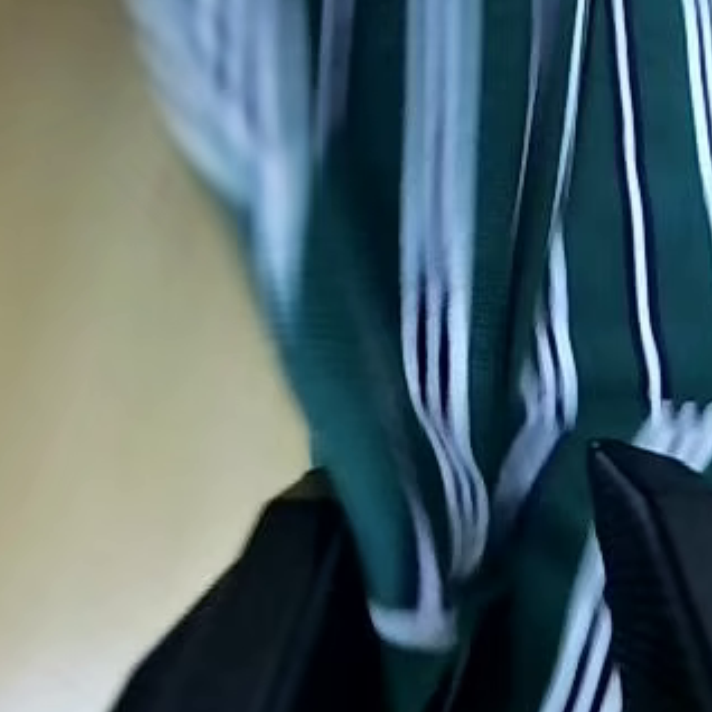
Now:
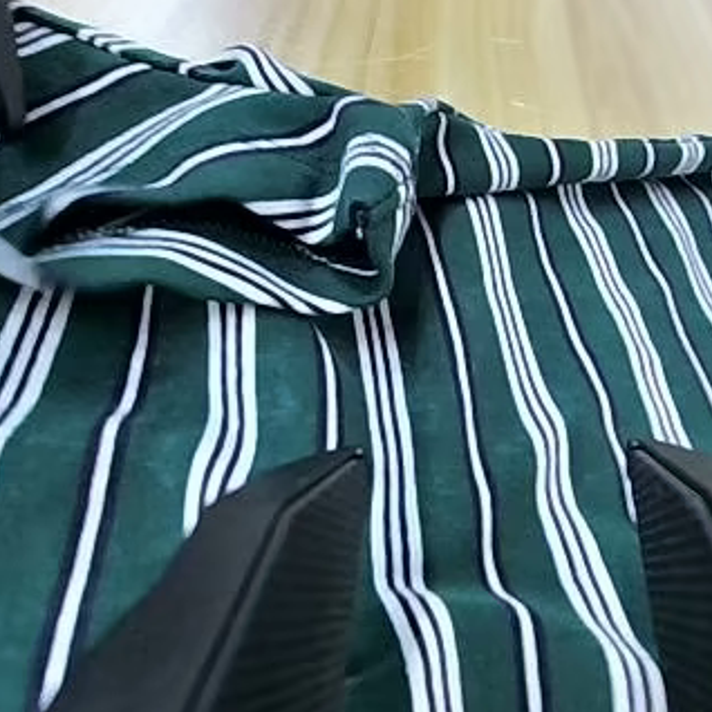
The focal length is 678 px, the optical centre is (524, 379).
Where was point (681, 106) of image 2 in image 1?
out of view
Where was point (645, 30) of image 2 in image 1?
out of view
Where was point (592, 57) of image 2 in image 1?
out of view
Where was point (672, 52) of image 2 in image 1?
out of view
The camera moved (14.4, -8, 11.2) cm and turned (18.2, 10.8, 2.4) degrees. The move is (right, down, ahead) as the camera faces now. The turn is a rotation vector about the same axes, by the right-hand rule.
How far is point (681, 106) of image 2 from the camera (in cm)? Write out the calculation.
Match in image 1: out of view, so can't triangulate
Estimated depth: about 27.3 cm
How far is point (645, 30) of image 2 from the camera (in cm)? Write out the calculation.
Match in image 1: out of view, so can't triangulate
Estimated depth: about 30.4 cm
